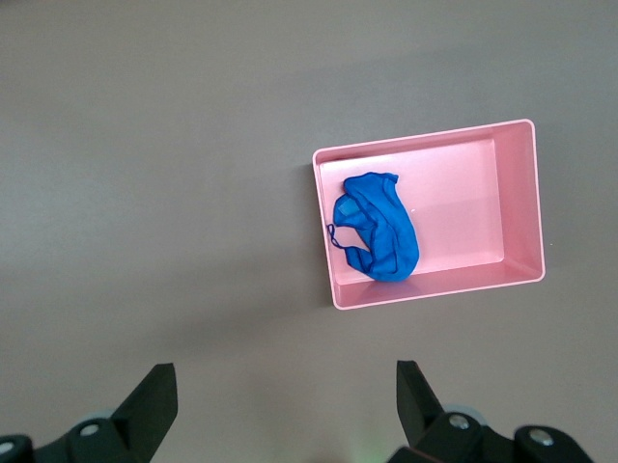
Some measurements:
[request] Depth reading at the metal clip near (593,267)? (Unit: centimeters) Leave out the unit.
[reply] not visible
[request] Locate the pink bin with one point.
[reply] (463,222)
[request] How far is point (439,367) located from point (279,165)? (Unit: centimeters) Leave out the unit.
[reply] 46.4
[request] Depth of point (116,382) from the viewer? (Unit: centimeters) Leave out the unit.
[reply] 68.7
